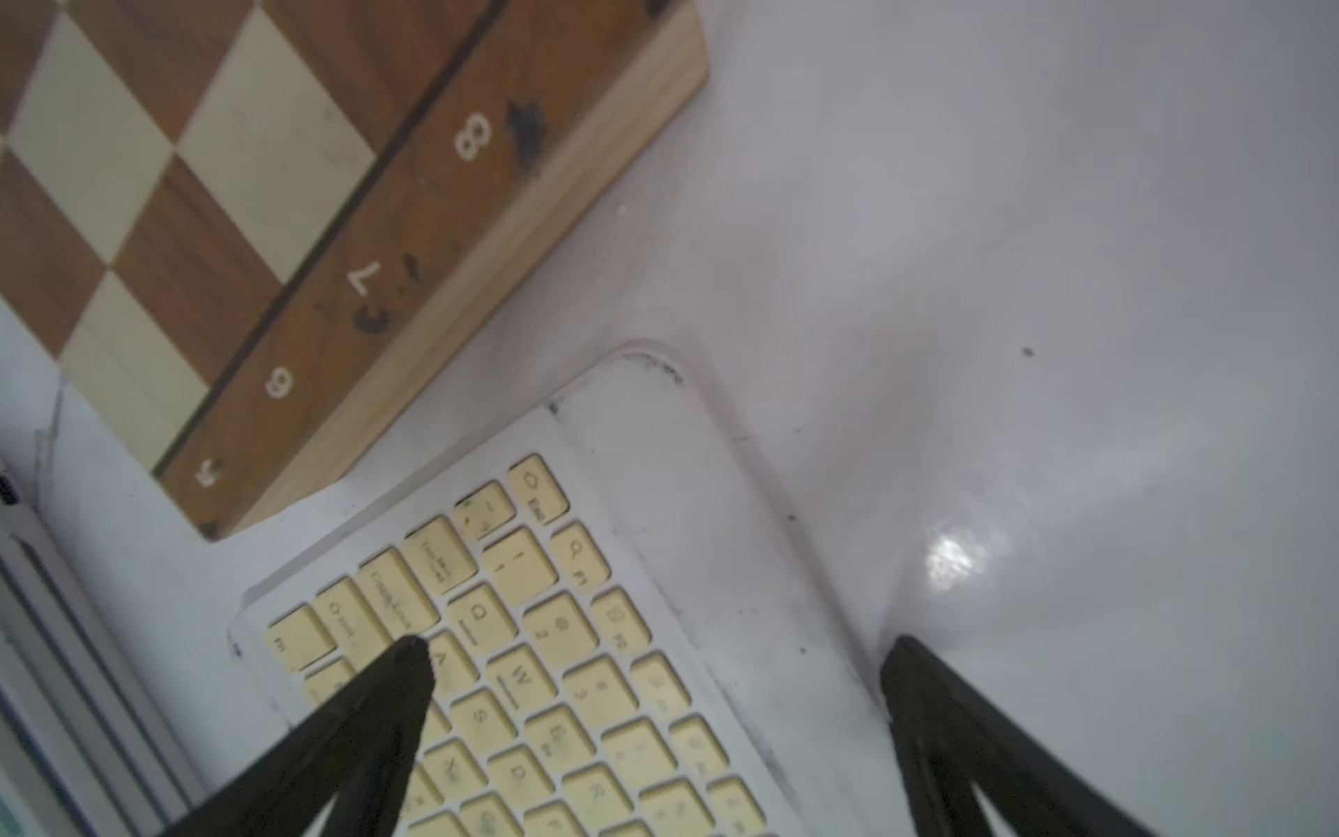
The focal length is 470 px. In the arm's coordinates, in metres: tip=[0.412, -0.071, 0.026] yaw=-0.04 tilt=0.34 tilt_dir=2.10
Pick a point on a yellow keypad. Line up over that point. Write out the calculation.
Yellow keypad: pixel (565, 651)
Spot straight below the gripper: (668, 625)
Gap right in the picture ≈ -0.025 m
Gap up in the picture ≈ -0.010 m
Picture right, in the arm's axes = (cos(yaw), sin(yaw)) = (cos(-0.04), sin(-0.04)) = (0.999, -0.040)
Picture up, in the arm's axes = (-sin(yaw), cos(yaw)) = (0.040, 0.999)
Move = gap right × picture right + gap up × picture up = -0.025 × (0.999, -0.040) + (-0.010) × (0.040, 0.999) = (-0.025, -0.009) m
Target = tip + move = (0.412, -0.071) + (-0.025, -0.009) = (0.387, -0.080) m
Length of the move = √((-0.025)² + (-0.009)²) = 0.027 m
Lined up before the move (within 0.02 m)? 0.027 ≥ 0.02, so no
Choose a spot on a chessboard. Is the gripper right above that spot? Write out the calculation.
Chessboard: pixel (217, 217)
Spot straight below the gripper: (668, 625)
Gap right in the picture ≈ -0.069 m
Gap up in the picture ≈ 0.080 m
Picture right, in the arm's axes = (cos(yaw), sin(yaw)) = (cos(-0.04), sin(-0.04)) = (0.999, -0.040)
Picture up, in the arm's axes = (-sin(yaw), cos(yaw)) = (0.040, 0.999)
Move = gap right × picture right + gap up × picture up = -0.069 × (0.999, -0.040) + 0.080 × (0.040, 0.999) = (-0.066, 0.083) m
Target = tip + move = (0.412, -0.071) + (-0.066, 0.083) = (0.346, 0.012) m
Length of the move = √((-0.066)² + 0.083²) = 0.106 m
Lined up (within 0.02 m)? 0.106 ≥ 0.02, so no
